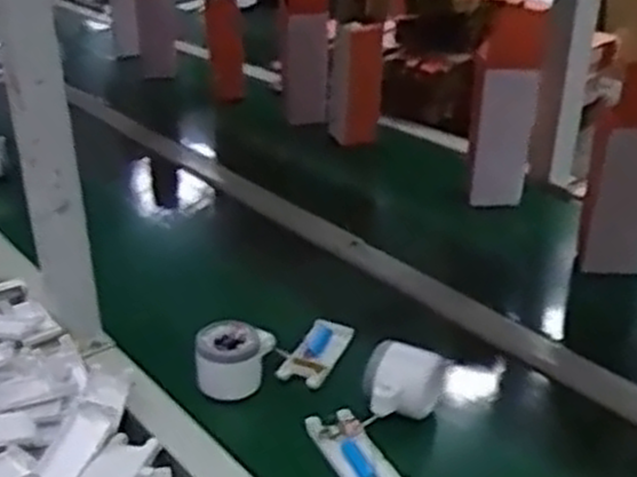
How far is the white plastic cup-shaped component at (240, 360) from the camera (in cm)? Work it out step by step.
Endpoints: (233, 320), (233, 402)
True size: about 7.5 cm
Size in the image = 402 - 320 = 82 px
Focal length: about 870 px
Distance from the camera = focal length * true size / size in the image = 870 * 7.5 / 82 = 79.6 cm
